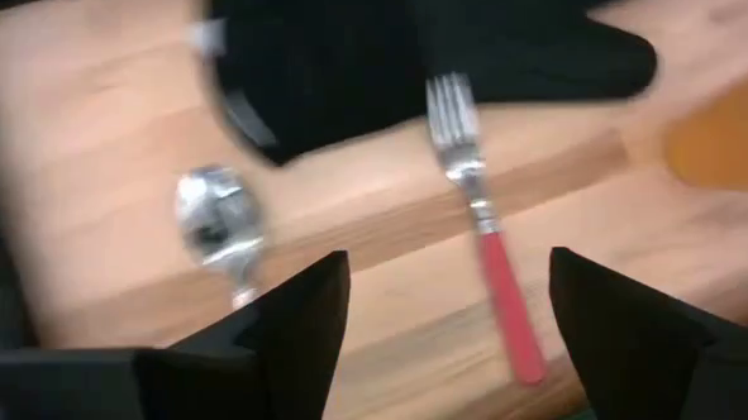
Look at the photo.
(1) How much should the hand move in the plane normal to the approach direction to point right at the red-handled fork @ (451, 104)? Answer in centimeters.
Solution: Go 1.6 cm to the right and 2.2 cm up.
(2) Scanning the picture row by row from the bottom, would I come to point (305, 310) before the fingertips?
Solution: Yes.
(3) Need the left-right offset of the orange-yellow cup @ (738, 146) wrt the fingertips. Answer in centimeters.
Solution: Should be 16.2 cm to the right.
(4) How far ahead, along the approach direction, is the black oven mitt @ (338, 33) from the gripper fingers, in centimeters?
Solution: It's 16.5 cm.
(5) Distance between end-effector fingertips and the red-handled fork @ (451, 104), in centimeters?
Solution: 16.6 cm away.
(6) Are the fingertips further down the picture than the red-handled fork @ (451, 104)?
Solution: Yes.
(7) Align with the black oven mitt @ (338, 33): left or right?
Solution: left
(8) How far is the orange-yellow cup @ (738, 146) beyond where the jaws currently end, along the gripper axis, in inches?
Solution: The orange-yellow cup @ (738, 146): 4.4 in.
